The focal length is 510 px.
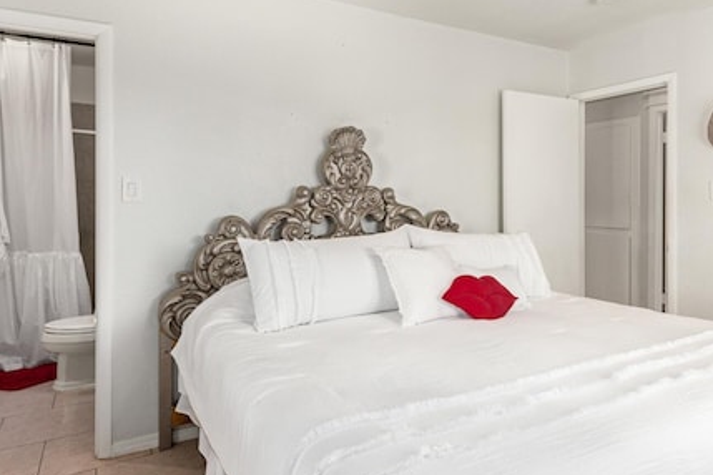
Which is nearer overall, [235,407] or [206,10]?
[235,407]

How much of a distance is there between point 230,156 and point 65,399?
195 cm

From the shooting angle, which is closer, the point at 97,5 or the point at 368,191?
the point at 97,5

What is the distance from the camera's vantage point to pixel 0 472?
2.50 meters

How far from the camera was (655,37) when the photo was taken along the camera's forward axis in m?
3.11

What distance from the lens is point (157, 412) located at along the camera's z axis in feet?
8.91

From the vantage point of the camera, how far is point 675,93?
119 inches

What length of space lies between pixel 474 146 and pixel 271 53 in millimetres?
1515

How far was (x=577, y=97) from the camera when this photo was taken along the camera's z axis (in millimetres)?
3738

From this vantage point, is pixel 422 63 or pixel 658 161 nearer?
pixel 422 63

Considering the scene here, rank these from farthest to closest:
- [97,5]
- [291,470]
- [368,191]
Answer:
[368,191] > [97,5] > [291,470]

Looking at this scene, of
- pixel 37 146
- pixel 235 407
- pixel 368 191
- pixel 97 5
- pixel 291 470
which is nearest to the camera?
pixel 291 470

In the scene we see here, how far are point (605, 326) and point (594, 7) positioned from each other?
6.56 ft

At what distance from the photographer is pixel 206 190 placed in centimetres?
271

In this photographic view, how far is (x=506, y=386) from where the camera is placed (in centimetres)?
142

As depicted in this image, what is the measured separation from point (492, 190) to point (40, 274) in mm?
3437

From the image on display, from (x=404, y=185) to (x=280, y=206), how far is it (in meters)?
0.84

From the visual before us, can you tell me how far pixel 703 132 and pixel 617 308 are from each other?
54.3 inches

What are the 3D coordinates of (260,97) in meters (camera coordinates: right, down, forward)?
(-0.52, -0.78, 2.79)

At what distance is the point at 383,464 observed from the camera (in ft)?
3.45

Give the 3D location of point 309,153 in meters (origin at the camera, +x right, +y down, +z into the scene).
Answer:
(-0.26, -0.49, 2.95)

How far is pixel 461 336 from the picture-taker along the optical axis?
2.00 metres

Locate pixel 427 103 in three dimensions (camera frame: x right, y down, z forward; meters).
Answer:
(0.48, -0.89, 3.28)
